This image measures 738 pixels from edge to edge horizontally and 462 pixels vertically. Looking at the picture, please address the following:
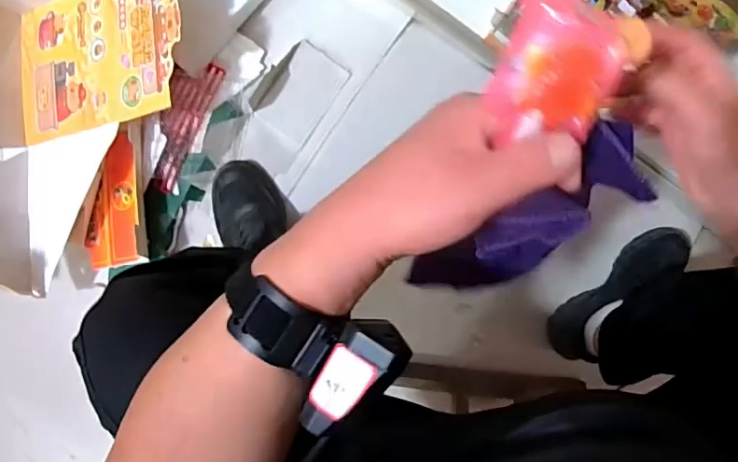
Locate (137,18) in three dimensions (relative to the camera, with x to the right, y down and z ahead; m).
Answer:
(-0.335, -0.273, 0.712)

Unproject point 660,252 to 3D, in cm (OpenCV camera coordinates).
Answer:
(44.5, 4.0, 80.5)

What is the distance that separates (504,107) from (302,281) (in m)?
0.132

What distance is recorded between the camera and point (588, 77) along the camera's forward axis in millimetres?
246

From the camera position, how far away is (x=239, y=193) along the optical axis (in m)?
0.809

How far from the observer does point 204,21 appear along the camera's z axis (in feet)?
2.682

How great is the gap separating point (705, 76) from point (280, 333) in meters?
0.300

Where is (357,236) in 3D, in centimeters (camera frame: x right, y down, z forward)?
(-0.6, 0.2, 28.4)

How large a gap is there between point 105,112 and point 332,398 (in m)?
0.635

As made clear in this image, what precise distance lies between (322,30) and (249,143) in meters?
0.202

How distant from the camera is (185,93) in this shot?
838mm

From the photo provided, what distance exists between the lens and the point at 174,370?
294 millimetres

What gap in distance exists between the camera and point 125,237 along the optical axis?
0.821 metres

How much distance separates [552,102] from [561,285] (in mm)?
689

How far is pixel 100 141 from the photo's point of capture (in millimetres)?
749

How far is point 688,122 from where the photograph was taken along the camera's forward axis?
312 millimetres

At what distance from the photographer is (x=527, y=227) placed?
29.5 cm
